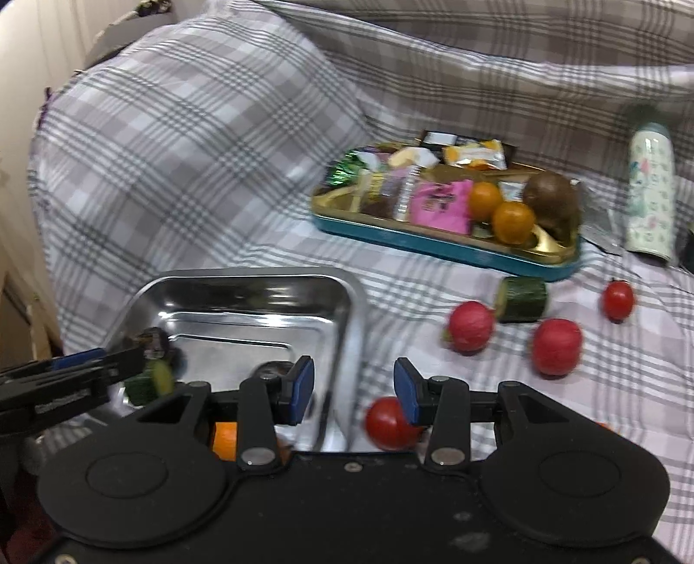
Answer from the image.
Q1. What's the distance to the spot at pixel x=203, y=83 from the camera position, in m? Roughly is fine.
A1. 0.33

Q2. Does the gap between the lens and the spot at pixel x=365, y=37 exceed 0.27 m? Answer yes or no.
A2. Yes.

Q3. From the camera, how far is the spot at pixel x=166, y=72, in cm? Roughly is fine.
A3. 31

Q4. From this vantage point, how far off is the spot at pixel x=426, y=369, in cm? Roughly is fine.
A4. 22

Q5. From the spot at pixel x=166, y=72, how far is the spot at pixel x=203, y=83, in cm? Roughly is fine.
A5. 6

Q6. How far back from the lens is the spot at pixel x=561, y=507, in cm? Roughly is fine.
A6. 4

